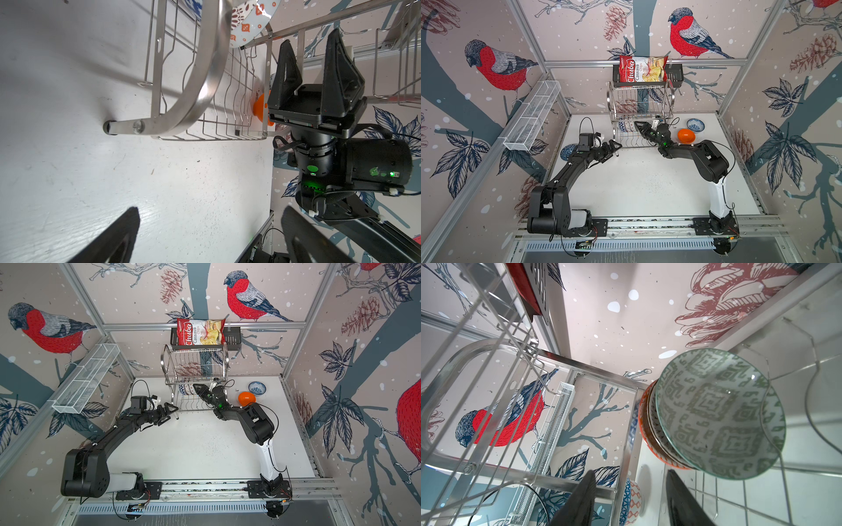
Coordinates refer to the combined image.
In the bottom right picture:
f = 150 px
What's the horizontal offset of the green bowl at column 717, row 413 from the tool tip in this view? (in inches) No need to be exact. right 4
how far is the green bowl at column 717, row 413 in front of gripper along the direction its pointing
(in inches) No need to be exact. 3
